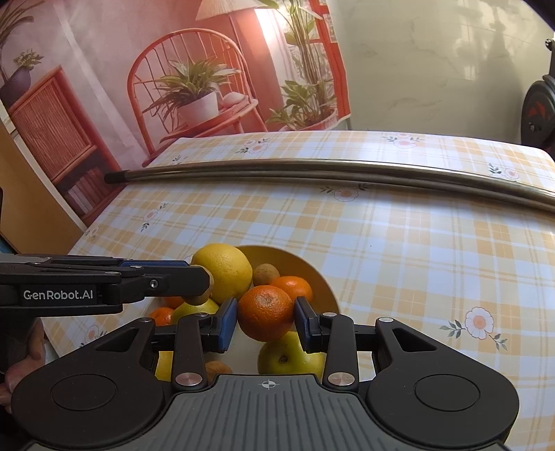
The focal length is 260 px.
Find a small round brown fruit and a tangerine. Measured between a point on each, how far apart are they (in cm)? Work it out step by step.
Small round brown fruit: pixel (264, 273), depth ≈ 23.1 cm
Tangerine: pixel (264, 309), depth ≈ 13.2 cm
Difference across the image ≈ 0.7 cm
Depth difference = 23.1 - 13.2 = 9.9 cm
Distance = sqrt(difference across the image^2 + depth difference^2) = sqrt(0.7^2 + 9.9^2) = 9.9 cm
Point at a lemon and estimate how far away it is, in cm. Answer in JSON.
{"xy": [230, 268], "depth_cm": 21.9}
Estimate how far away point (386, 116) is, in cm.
114.1
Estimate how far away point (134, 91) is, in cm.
59.6
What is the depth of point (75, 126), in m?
0.54
